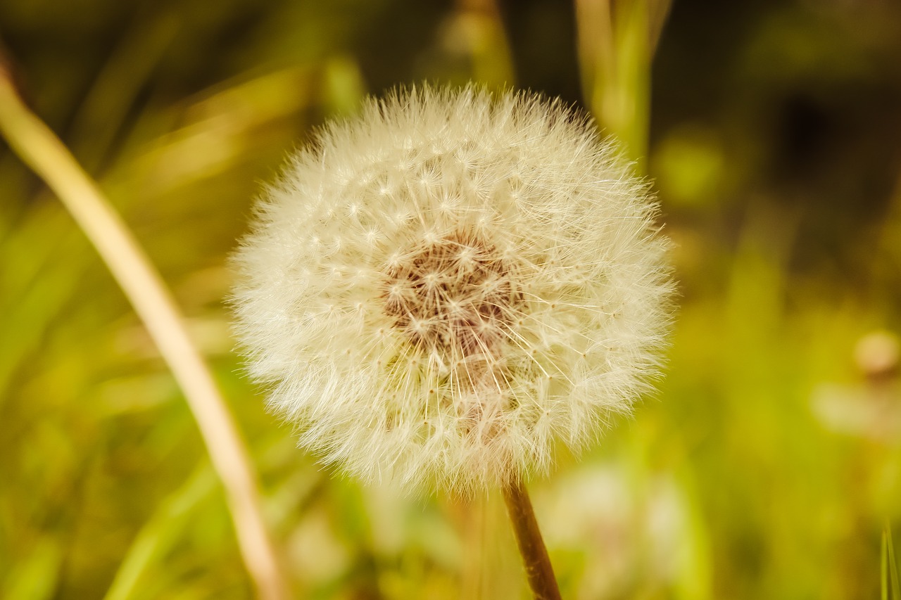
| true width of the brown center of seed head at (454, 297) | 1.4 centimetres |
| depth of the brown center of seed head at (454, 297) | 8.5 centimetres |
